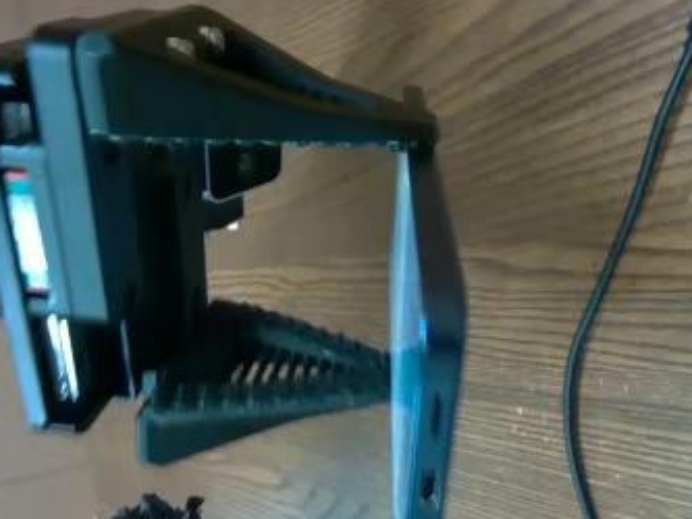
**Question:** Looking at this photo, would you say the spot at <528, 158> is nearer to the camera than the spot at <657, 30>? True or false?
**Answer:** false

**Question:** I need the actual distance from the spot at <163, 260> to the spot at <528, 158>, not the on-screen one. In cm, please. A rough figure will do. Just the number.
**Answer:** 18

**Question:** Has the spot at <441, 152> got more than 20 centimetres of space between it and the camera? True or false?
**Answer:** true

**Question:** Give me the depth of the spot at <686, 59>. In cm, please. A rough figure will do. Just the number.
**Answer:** 24

